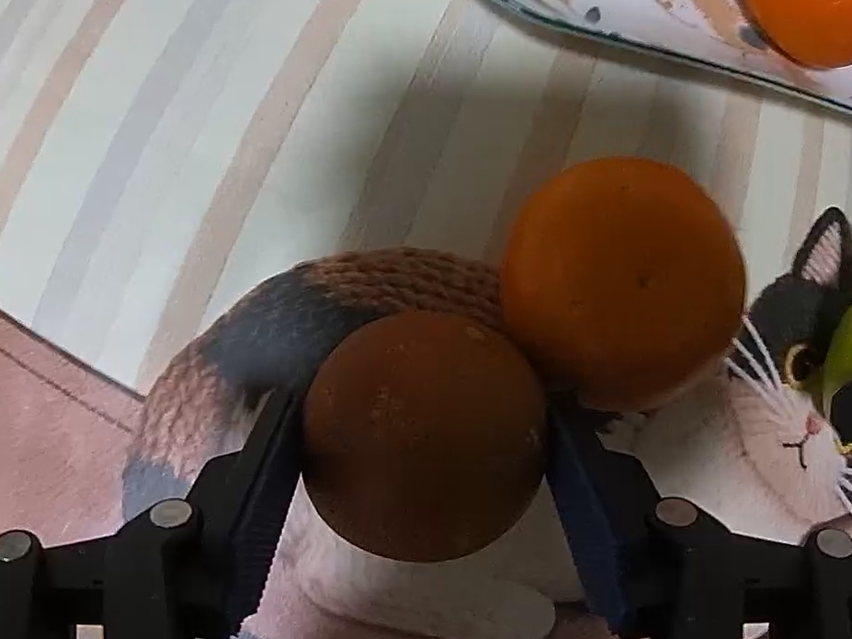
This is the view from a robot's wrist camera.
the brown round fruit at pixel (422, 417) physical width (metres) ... 0.046
